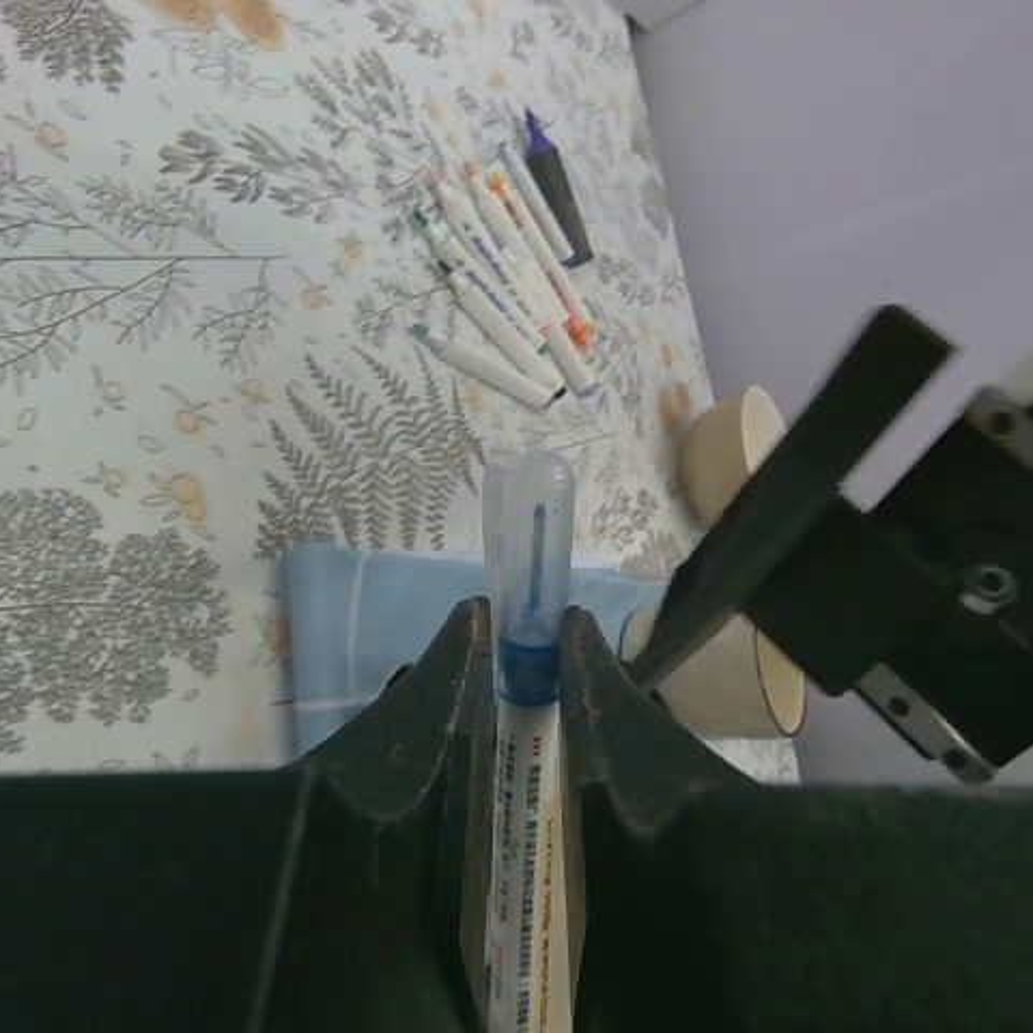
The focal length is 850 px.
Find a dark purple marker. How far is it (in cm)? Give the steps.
Location: (543, 160)
Opposite edges: (527, 113), (579, 263)
Apparent size = sqrt((579 - 527)**2 + (263 - 113)**2) = 159 px
Real size ~ 9.7 cm
Depth = focal length * real size / apparent size = 850 * 9.7 / 159 = 51.9 cm
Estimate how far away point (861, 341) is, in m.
0.20
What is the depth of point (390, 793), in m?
0.07
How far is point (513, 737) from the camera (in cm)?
14.6
